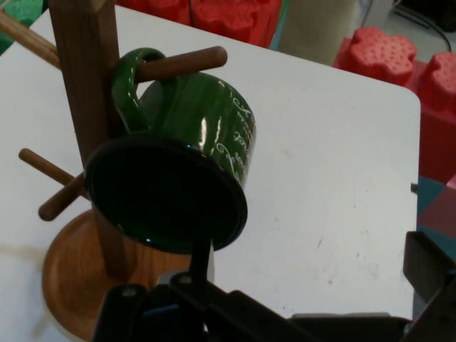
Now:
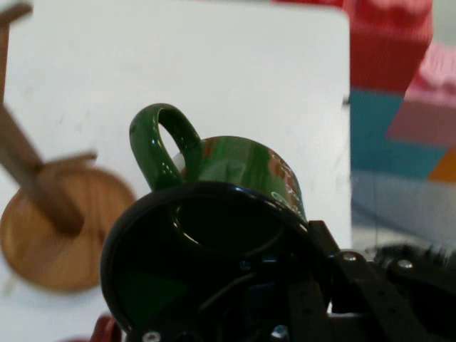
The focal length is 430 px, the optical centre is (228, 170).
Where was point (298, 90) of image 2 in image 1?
[365, 167]
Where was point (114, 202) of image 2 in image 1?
hidden
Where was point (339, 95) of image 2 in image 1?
[408, 177]
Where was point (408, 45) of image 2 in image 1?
out of view
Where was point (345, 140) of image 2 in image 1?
[412, 230]
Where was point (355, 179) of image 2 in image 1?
hidden
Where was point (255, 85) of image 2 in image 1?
[322, 153]
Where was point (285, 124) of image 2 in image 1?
[350, 200]
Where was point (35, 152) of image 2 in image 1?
hidden
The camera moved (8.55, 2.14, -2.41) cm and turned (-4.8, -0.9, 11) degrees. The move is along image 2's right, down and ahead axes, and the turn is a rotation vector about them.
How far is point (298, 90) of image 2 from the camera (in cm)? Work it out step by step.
In image 1: (365, 167)
Lens distortion: small
Without the rotation = (365, 167) rotated by (4.8, 0.9, -11) degrees = (367, 104)
Disparity in x = 367 − 298 = 69 px
Pixels from centre = 367 − 228 = 139 px
Depth = (focal length × move right − pixels from centre × move ahead) / disparity = (430 × 8.55 − 139 × (-2.41)) / 69 = (3676.5 − (-334.99)) / 69 = 4011.49 / 69 = 58.1 cm
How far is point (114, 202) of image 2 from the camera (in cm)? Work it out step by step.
In image 1: hidden, so can't triangulate
Estimated depth ≈ 48.0 cm
